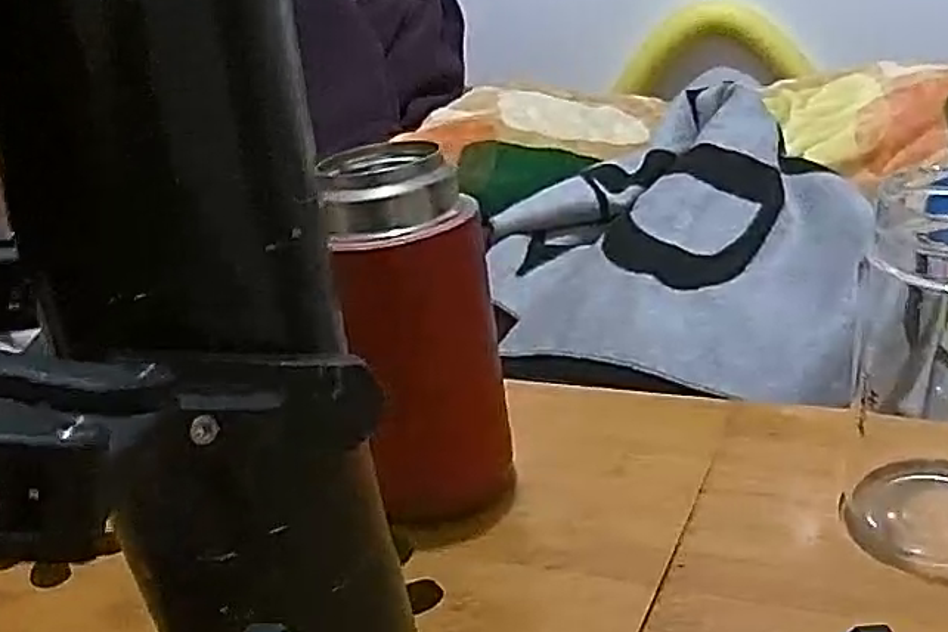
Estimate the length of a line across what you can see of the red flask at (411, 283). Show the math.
Real size: about 13.3 cm
Edge pixels: (390, 142), (449, 523)
Apparent size = sqrt((449 - 390)^2 + (523 - 142)^2) = 386 px
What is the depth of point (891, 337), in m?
0.261
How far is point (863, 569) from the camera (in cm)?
28.0
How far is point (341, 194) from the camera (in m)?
0.275
